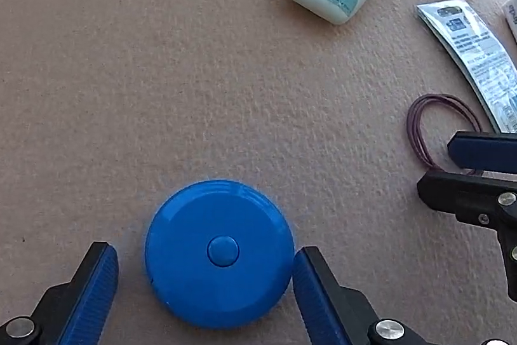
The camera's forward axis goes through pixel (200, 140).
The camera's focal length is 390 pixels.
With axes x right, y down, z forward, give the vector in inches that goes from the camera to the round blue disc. (0.2, 1.2, 4.6)
